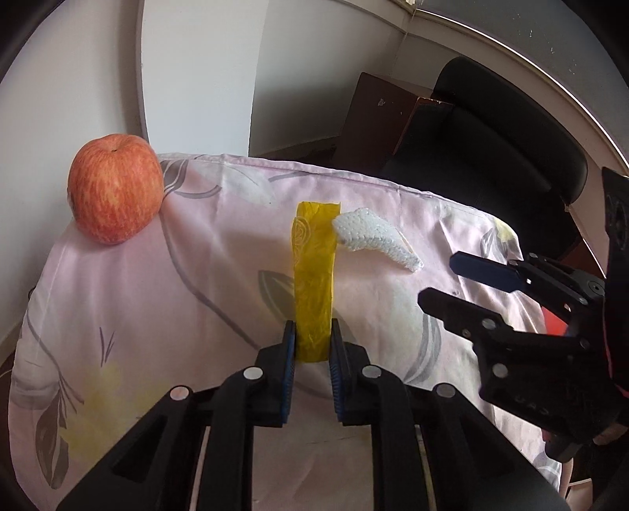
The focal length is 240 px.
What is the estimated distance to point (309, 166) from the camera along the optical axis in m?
0.212

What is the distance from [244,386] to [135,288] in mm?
113

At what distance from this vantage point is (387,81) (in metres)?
0.470

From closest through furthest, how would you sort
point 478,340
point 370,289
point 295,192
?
point 478,340 < point 370,289 < point 295,192

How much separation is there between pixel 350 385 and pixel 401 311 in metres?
0.103

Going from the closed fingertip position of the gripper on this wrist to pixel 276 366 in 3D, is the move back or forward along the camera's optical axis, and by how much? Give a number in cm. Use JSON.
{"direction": "back", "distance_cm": 4.5}

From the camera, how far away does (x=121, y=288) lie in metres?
0.125

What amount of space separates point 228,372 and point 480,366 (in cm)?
13.0

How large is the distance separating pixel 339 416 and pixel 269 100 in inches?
39.40

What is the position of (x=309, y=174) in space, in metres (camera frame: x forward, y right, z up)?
(0.209, -0.003, 0.084)

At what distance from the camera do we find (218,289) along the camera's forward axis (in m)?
0.141

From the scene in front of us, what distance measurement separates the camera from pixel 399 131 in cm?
53.7

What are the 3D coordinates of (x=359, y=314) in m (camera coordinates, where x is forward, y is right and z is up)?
(0.156, 0.031, -0.031)

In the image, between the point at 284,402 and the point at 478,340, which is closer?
the point at 284,402

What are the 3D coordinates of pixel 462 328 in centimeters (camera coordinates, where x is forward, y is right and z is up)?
(10.9, 8.0, -3.3)

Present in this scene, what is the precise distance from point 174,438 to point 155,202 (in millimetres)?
156

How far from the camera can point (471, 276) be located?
0.489 ft

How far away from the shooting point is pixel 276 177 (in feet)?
0.660

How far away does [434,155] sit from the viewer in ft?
2.264

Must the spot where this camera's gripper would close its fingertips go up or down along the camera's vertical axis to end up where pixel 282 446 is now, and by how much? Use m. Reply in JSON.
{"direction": "down", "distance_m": 0.059}

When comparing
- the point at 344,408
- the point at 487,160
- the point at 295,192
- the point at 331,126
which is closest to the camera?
the point at 344,408

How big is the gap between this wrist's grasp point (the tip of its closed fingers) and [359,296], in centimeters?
4.7

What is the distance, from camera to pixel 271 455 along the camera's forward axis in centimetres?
9.6

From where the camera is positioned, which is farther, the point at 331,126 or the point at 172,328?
the point at 331,126

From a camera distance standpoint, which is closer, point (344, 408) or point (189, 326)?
point (344, 408)

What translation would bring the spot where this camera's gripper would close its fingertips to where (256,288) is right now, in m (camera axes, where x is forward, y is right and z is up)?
(0.018, -0.035, 0.021)

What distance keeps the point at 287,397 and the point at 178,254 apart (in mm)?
126
